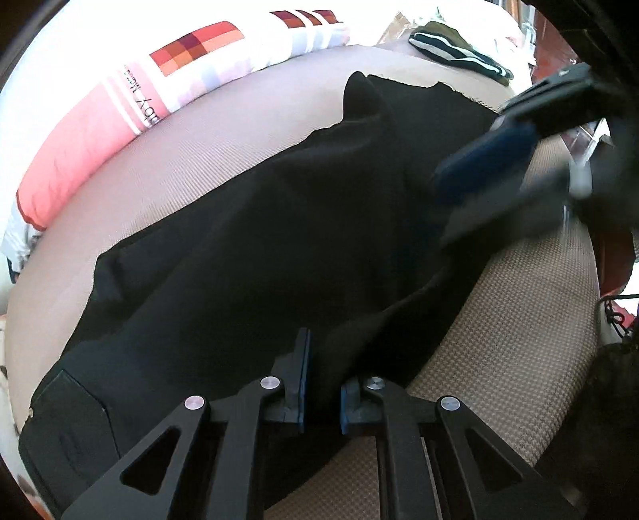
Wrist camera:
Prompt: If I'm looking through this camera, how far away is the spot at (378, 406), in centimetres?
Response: 7.0 cm from the camera.

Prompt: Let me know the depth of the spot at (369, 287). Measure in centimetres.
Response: The spot at (369, 287) sits about 13.7 cm away.

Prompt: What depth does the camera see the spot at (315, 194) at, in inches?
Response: The spot at (315, 194) sits about 6.5 in away.

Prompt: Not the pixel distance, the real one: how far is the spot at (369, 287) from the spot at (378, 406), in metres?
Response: ~0.076 m

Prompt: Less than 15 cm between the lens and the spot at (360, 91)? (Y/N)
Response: N

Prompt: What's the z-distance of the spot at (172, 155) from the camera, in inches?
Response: The camera is 9.9 in from the spot at (172, 155).

